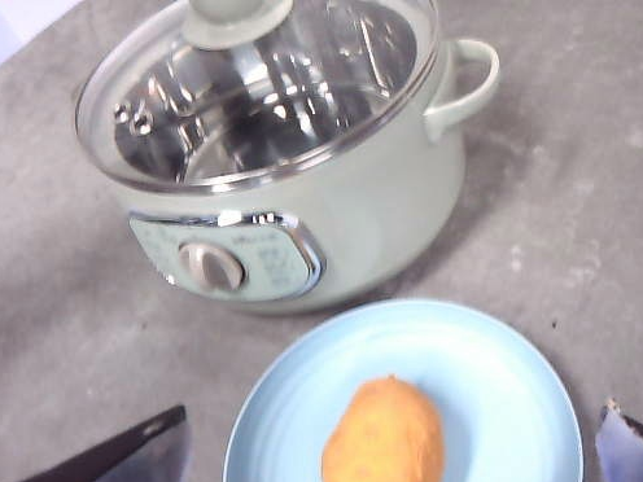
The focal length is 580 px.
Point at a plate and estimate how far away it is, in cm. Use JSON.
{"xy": [516, 415], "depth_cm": 34.6}
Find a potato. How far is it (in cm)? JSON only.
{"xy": [383, 459], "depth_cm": 29.4}
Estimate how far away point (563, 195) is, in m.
0.447
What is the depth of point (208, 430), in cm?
38.9
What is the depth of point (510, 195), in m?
0.458
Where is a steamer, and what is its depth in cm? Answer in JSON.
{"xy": [362, 195], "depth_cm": 34.3}
